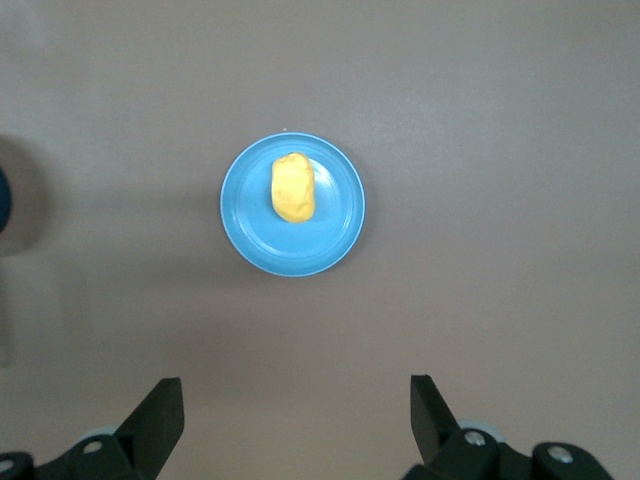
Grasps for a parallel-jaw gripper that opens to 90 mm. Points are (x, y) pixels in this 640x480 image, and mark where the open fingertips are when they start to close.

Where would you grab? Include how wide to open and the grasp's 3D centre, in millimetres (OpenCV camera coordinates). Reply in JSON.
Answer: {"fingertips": [[265, 187], [321, 187]], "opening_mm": 75, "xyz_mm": [-38, -73, 519]}

